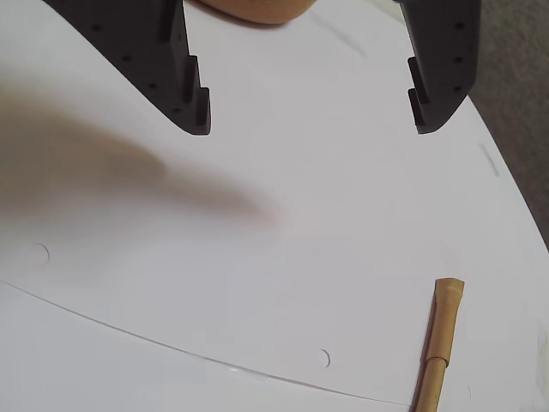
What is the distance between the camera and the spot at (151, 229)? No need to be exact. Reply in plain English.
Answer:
The range from the camera to the spot at (151, 229) is 12 cm.
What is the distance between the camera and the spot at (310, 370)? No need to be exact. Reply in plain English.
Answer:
The range from the camera to the spot at (310, 370) is 12 cm.
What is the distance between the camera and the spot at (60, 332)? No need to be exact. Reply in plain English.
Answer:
The range from the camera to the spot at (60, 332) is 9 cm.
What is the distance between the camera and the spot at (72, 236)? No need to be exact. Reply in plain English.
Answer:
The range from the camera to the spot at (72, 236) is 10 cm.
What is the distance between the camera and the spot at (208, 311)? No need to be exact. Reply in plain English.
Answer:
The range from the camera to the spot at (208, 311) is 11 cm.
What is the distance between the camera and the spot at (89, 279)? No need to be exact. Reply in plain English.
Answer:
The range from the camera to the spot at (89, 279) is 10 cm.
